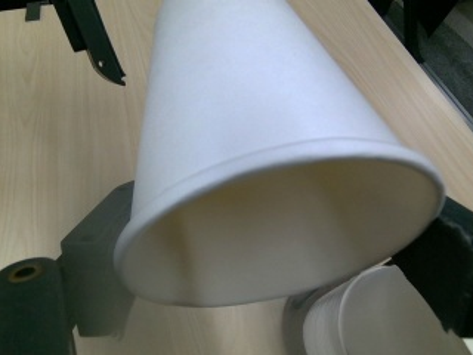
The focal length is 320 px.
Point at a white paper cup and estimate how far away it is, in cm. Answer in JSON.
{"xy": [272, 166], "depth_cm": 4.4}
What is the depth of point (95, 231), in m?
0.066
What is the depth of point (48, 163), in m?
0.359
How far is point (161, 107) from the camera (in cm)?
6.5
